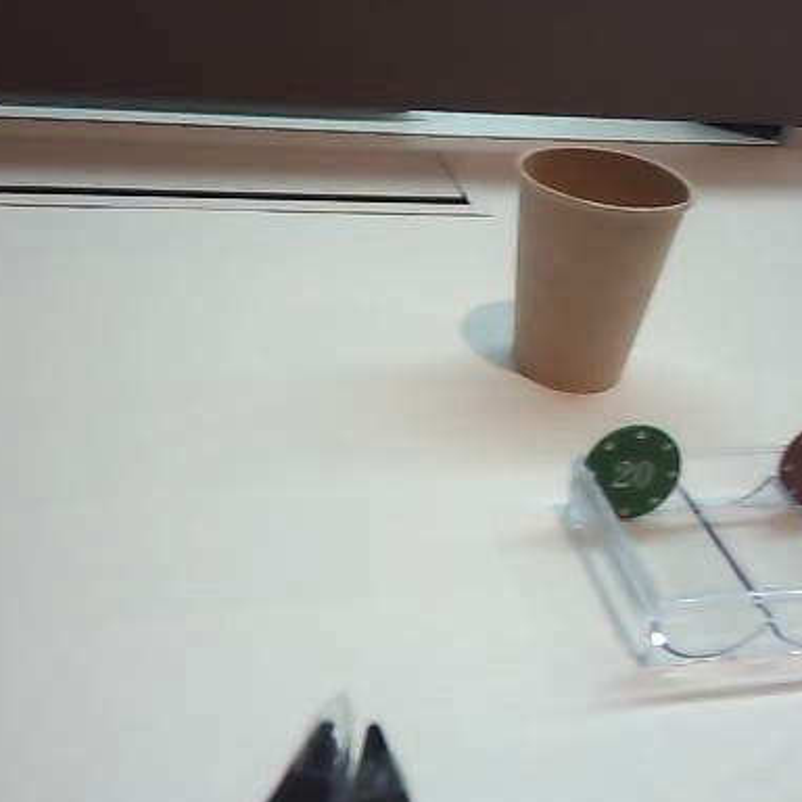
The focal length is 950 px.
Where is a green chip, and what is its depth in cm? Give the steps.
Location: (635, 462)
Edge pixels: (601, 490), (674, 445)
Size in the image = sqrt((674 - 601)**2 + (490 - 445)**2) = 86 px
Physical size ~ 3.1 cm
Depth = focal length * physical size / size in the image = 950 * 3.1 / 86 = 34.2 cm
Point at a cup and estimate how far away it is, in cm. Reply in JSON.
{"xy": [598, 211], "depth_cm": 36.9}
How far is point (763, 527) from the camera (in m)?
0.357
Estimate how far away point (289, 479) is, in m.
0.354
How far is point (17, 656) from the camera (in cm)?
27.3
